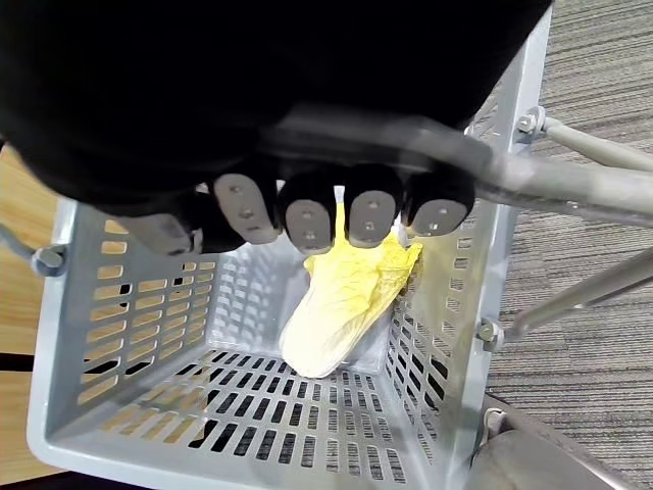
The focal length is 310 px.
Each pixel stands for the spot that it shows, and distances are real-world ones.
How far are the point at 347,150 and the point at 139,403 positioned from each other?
0.249m

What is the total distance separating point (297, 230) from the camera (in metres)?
0.088

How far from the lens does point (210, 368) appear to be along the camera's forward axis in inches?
11.67

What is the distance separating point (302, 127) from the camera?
0.202 ft

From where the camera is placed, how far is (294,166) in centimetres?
7.8

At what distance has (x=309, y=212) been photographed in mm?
81

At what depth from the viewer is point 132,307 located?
0.756 ft

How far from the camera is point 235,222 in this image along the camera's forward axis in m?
0.088

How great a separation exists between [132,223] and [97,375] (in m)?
0.185

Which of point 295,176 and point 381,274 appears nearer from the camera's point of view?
point 295,176

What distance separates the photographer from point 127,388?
23.4cm

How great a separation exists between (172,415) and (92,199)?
21.1 cm

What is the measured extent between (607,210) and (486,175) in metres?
0.036

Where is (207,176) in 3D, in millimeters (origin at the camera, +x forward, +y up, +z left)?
(66, 17, 24)

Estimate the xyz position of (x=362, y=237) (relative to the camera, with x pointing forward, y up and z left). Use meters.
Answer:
(0.091, 0.006, -0.013)

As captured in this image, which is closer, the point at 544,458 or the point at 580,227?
the point at 544,458

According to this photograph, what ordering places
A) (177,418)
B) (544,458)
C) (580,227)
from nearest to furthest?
(544,458)
(177,418)
(580,227)
